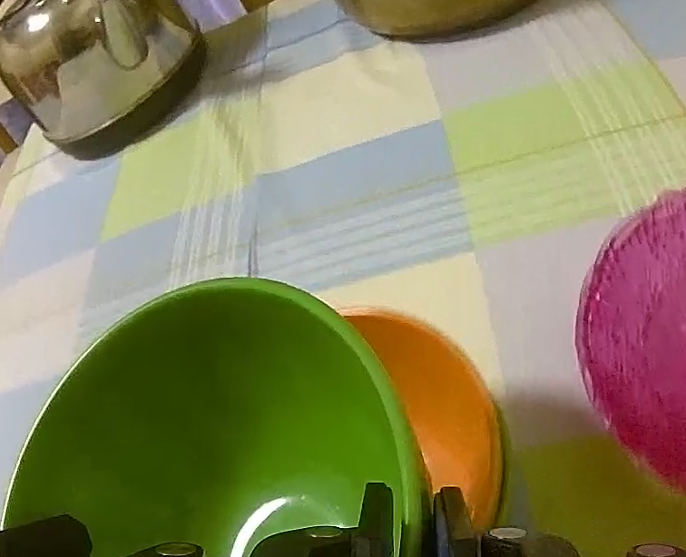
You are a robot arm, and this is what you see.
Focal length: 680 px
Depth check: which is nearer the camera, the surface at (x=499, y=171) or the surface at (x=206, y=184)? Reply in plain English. That would be the surface at (x=499, y=171).
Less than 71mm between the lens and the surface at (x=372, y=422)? no
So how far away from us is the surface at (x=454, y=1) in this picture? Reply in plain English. Somewhere near 552mm.
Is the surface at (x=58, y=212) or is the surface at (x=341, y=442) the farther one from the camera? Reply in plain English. The surface at (x=58, y=212) is deeper.
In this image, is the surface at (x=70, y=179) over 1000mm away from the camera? no
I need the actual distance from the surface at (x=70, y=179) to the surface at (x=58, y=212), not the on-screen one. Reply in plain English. Looks like 55mm.
